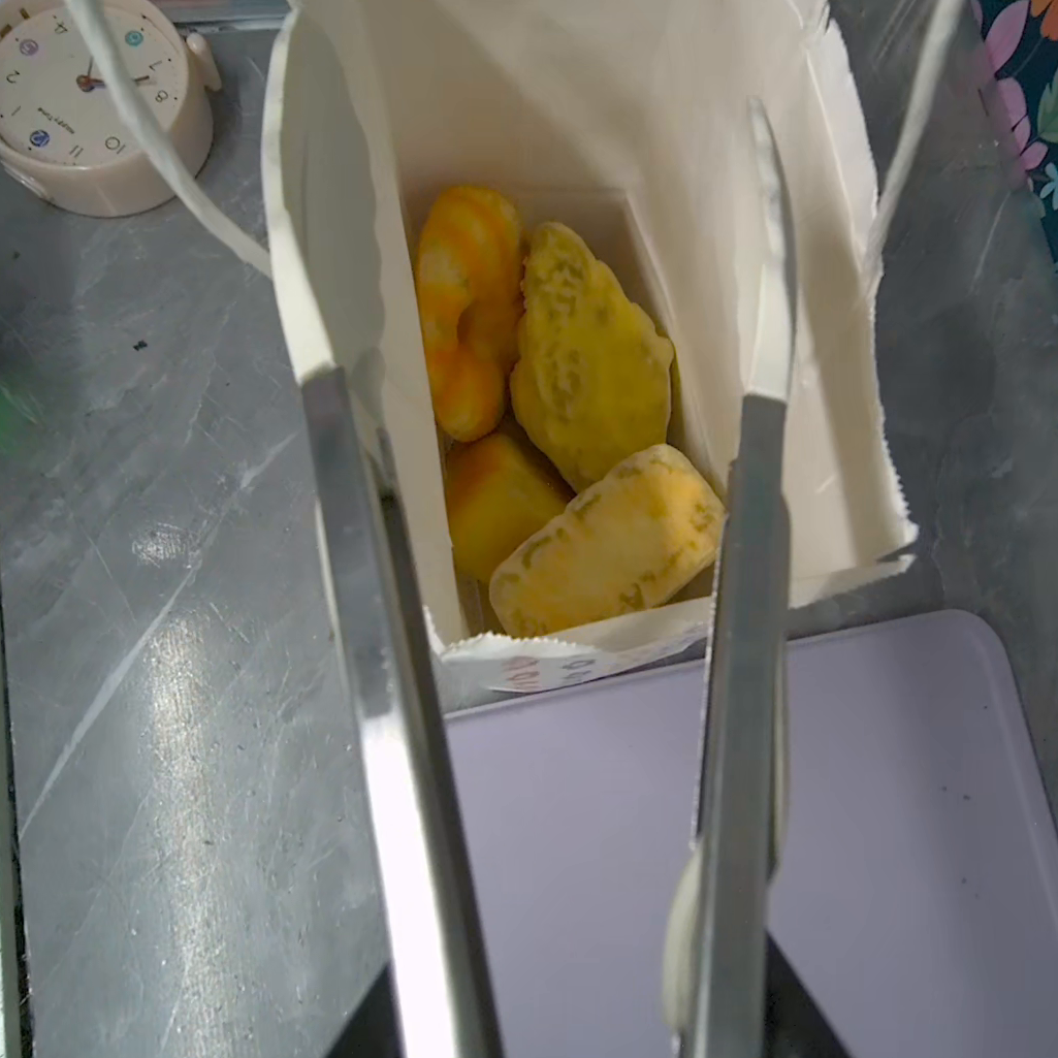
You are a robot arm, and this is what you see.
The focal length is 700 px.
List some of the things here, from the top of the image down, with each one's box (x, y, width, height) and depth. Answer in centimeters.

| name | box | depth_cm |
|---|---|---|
| yellow bread toy | [415, 186, 107, 256] | 29.5 |
| yellow bread toy | [510, 222, 164, 267] | 33.0 |
| yellow bread toy | [445, 428, 127, 156] | 33.5 |
| yellow bread toy | [489, 444, 236, 193] | 29.5 |

